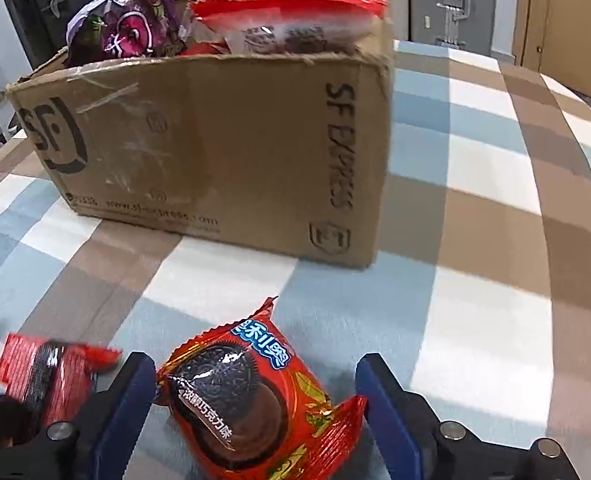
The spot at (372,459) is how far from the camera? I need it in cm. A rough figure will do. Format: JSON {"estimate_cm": 12}
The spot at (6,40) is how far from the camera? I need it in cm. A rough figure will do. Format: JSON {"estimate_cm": 211}
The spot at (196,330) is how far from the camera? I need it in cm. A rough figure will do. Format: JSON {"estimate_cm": 17}
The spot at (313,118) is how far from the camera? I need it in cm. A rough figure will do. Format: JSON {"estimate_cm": 13}
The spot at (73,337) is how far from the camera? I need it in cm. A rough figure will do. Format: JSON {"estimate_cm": 17}
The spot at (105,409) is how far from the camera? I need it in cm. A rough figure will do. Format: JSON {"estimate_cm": 8}
